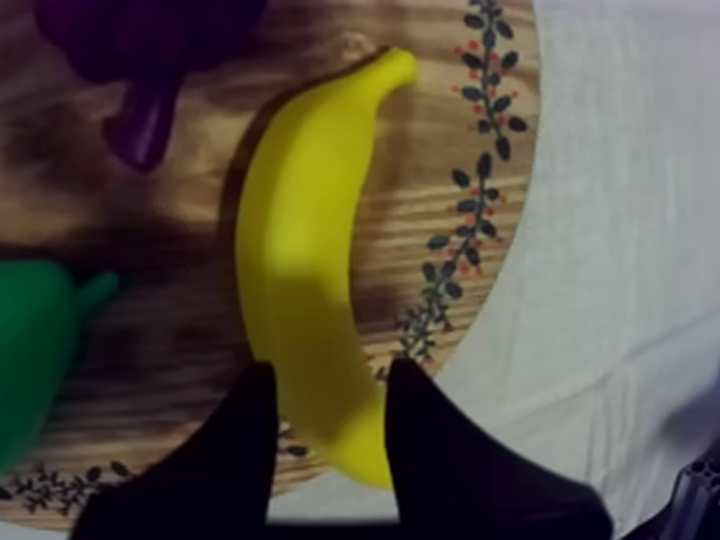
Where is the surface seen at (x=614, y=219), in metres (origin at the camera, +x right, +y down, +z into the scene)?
(0.122, -0.024, 0.246)

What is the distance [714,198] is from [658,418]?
0.136 metres

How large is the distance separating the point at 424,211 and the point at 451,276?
28mm

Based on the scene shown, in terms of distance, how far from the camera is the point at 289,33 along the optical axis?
167 mm

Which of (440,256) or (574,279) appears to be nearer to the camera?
(440,256)

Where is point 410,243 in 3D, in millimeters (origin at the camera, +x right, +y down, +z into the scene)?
(18, -10, 200)

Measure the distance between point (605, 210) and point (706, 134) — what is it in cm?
9.2

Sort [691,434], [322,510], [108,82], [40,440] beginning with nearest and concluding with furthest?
[108,82] → [40,440] → [322,510] → [691,434]

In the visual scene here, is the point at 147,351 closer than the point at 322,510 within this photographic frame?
Yes

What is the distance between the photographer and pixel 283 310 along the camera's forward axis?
165 millimetres

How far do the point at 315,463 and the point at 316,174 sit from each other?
0.380ft

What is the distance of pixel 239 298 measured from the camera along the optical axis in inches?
7.45

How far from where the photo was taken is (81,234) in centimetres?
16.5

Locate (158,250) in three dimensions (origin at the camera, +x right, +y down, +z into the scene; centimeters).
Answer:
(-6.6, -0.6, 17.5)

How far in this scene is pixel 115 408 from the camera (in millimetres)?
186

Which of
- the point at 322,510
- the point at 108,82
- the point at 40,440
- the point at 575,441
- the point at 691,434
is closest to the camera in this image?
the point at 108,82

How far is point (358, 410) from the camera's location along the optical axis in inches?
7.05

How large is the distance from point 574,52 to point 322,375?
0.173m

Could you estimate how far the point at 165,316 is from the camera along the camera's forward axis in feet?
0.600

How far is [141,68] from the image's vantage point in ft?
0.484

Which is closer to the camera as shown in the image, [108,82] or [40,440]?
[108,82]

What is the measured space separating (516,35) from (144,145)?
142 mm

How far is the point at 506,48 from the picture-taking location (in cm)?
19.5
